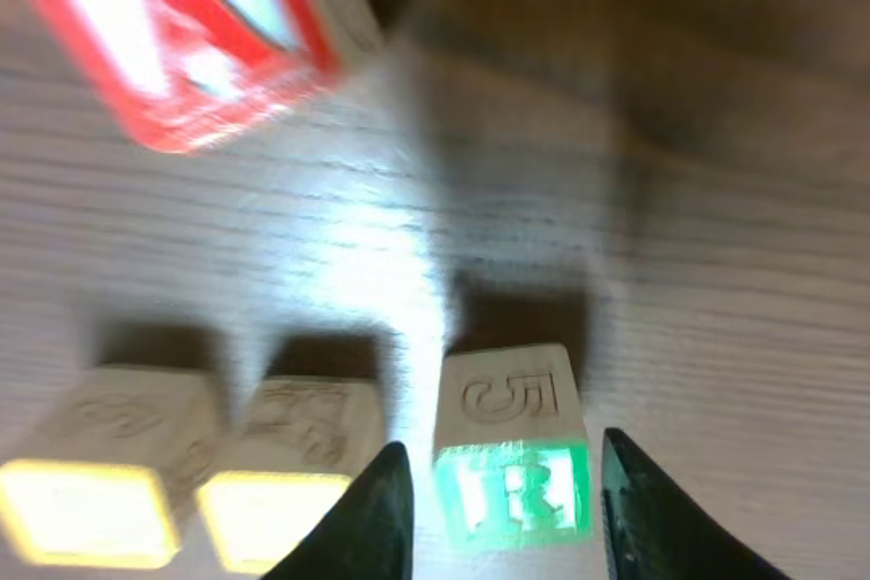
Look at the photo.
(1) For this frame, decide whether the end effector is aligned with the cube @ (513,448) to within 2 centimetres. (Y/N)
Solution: Y
